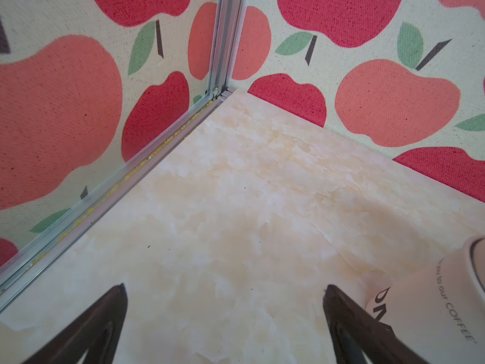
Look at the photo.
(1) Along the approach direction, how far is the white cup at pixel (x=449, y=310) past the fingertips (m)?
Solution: Looks like 0.018 meters.
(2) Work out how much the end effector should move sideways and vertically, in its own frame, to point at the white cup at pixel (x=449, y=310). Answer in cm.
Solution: The gripper should go 14.3 centimeters right and 4.0 centimeters down.
